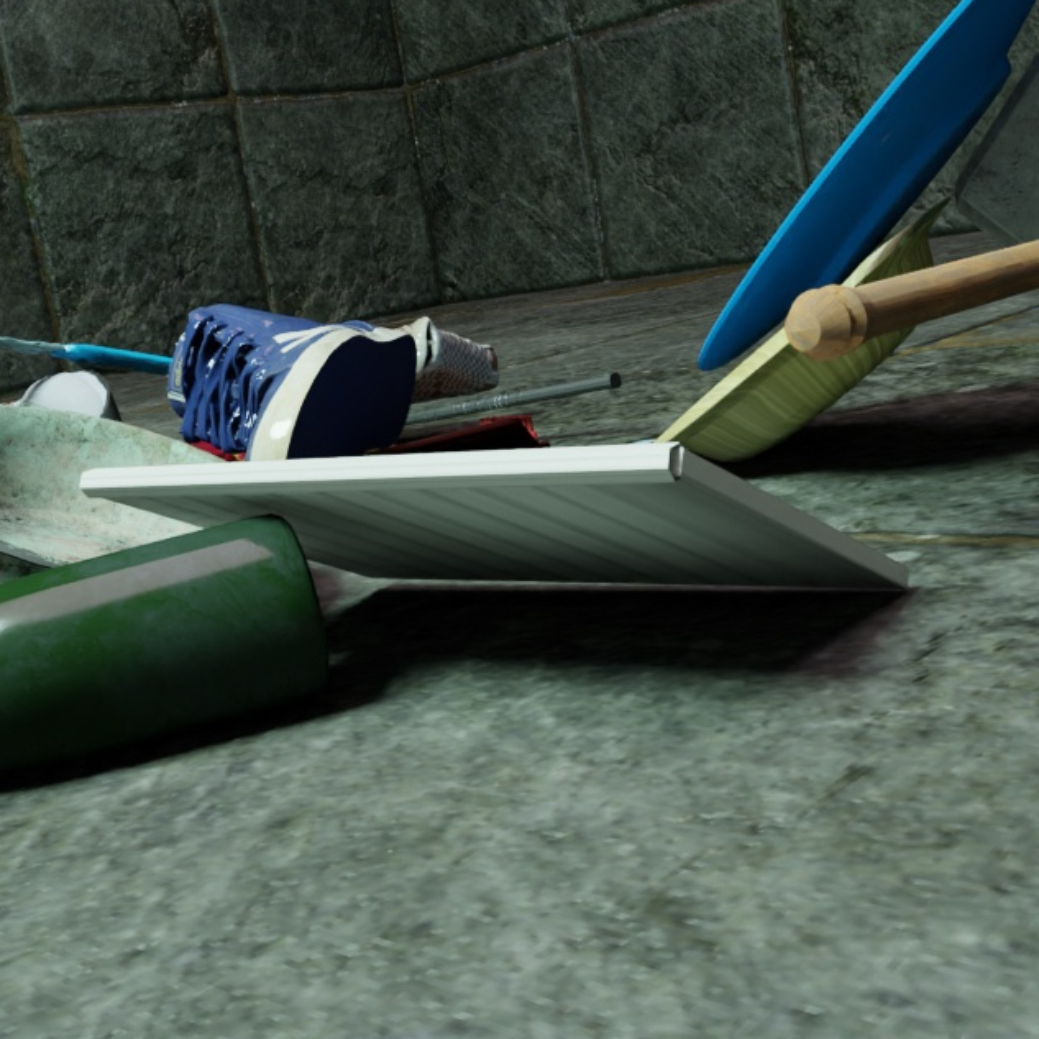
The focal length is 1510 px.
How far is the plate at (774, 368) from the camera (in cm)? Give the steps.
Endpoints: (660, 435), (944, 206)
Actual size ≈ 17.0 cm
Size in pixels = sqrt((944 - 660)^2 + (435 - 206)^2) = 365 px
Distance = focal length * actual size / size in pixels = 1510 * 17.0 / 365 = 70.3 cm
